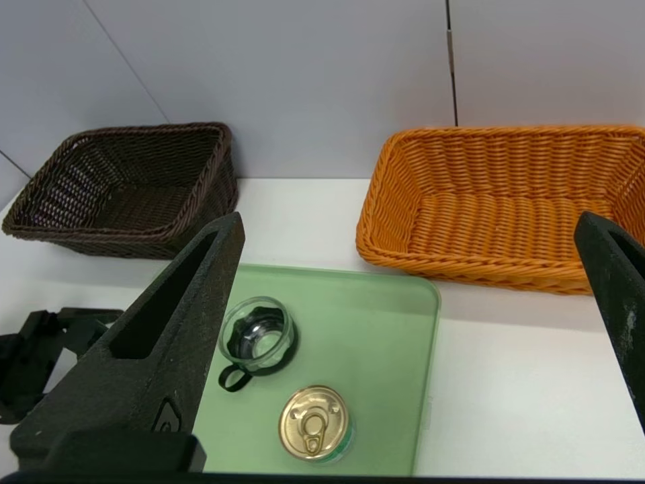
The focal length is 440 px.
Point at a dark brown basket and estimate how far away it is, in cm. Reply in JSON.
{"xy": [132, 185], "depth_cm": 71.3}
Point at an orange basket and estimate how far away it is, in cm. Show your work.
Position in the image: (482, 193)
Edges: (522, 127), (522, 289)
Size in pixels = 289 - 127 = 162 px
True size ≈ 18.5 cm
Depth = focal length · true size / size in pixels = 440 · 18.5 / 162 = 50.2 cm
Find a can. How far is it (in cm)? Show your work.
Position in the image: (314, 429)
Edges: (279, 424), (352, 424)
Size in pixels = 352 - 279 = 73 px
True size ≈ 6.8 cm
Depth = focal length · true size / size in pixels = 440 · 6.8 / 73 = 41.0 cm
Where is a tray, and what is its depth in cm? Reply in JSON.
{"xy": [365, 314], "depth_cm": 48.8}
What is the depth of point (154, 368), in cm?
7.0
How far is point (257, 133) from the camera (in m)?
0.603
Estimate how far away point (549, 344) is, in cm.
42.7
